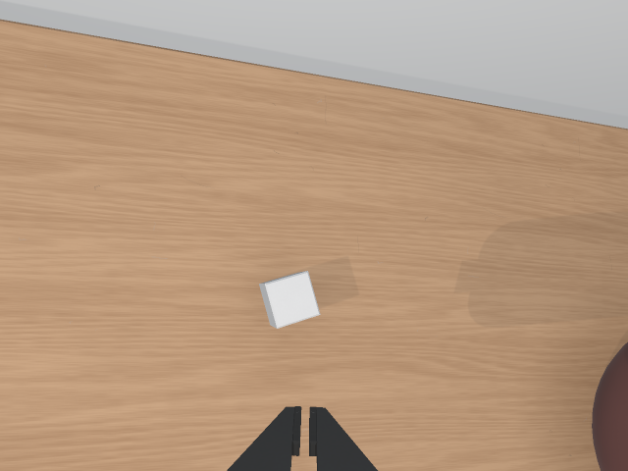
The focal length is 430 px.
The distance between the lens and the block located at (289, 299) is 20.5 cm.
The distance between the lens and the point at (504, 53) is 61.4 cm.
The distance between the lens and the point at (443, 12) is 53.2 cm.
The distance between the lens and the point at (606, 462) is 22.4 cm.
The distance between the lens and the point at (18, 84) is 20.6 cm.
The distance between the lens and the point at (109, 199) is 21.1 cm.
